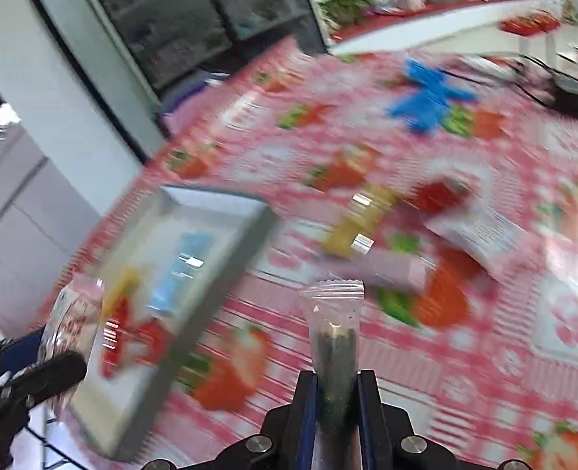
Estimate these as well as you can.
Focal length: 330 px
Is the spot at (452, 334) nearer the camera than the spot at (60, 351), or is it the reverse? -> The spot at (60, 351)
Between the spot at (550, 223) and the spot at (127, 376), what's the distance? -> 0.430 meters
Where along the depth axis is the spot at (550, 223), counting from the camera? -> 0.225 meters
